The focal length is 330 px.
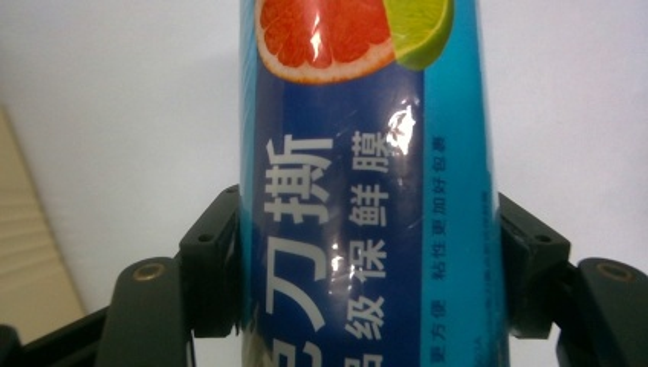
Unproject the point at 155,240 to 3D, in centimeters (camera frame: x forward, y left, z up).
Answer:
(23.4, 12.0, -4.0)

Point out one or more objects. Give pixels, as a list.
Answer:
- blue tube (367, 184)

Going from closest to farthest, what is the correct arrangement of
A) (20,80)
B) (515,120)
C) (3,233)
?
(3,233), (20,80), (515,120)

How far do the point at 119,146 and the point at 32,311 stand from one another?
110 millimetres

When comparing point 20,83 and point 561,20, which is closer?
point 20,83

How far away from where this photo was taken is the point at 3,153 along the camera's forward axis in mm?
204

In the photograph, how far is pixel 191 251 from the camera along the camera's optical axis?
0.07 metres

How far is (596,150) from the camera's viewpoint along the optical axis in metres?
0.29

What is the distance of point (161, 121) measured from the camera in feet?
0.77

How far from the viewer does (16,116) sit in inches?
8.59

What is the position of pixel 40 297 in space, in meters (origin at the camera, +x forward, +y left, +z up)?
(0.197, 0.170, -0.068)

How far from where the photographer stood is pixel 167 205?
235 mm

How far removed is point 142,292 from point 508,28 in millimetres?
322

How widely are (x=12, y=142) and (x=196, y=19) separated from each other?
0.14 meters

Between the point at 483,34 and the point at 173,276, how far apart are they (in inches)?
11.70

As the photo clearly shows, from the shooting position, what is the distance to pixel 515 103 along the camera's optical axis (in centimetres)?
27.8

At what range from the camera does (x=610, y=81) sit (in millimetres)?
292
